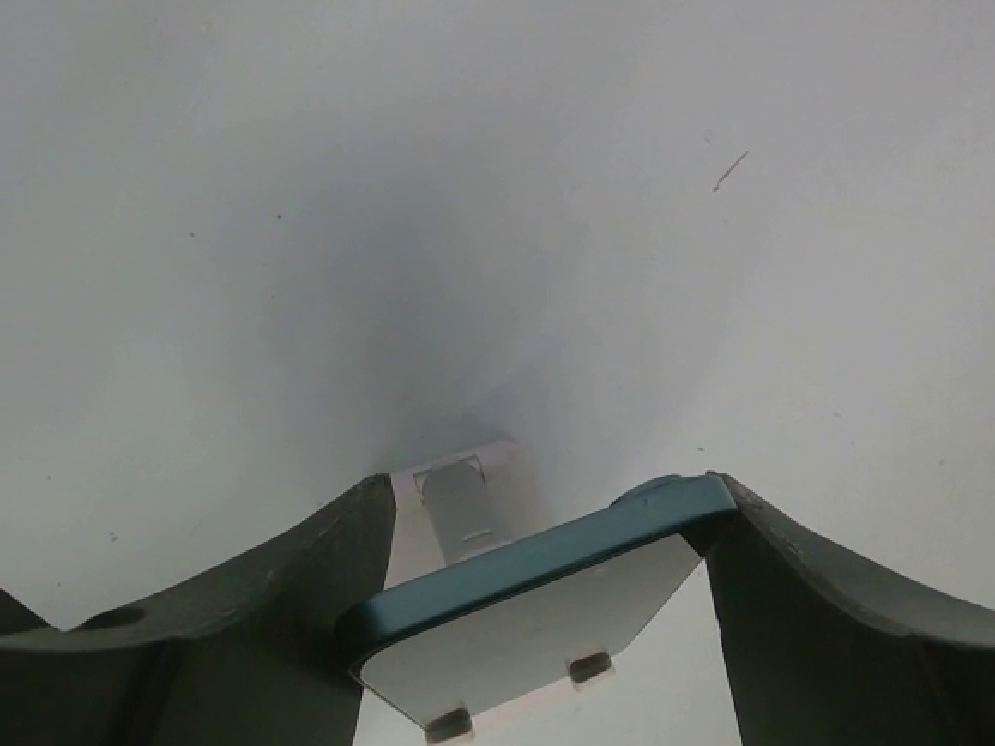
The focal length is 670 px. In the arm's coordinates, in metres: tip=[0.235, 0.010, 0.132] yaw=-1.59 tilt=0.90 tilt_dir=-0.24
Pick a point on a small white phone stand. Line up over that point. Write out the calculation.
Small white phone stand: at (450, 498)
Going straight down, the gripper lands at: (546, 479)
Gap right in the picture ≈ -0.010 m
Gap up in the picture ≈ -0.019 m
Picture right, in the arm's axes = (cos(yaw), sin(yaw)) = (cos(-1.59), sin(-1.59)) = (-0.019, -1.000)
Picture up, in the arm's axes = (-sin(yaw), cos(yaw)) = (1.000, -0.019)
Move = gap right × picture right + gap up × picture up = -0.010 × (-0.019, -1.000) + (-0.019) × (1.000, -0.019) = (-0.019, 0.010) m
New position = tip + move = (0.235, 0.010) + (-0.019, 0.010) = (0.216, 0.020) m
Distance to move = √((-0.019)² + 0.010²) = 0.021 m
Already lined up (within 0.02 m)? 0.021 ≥ 0.02, so no
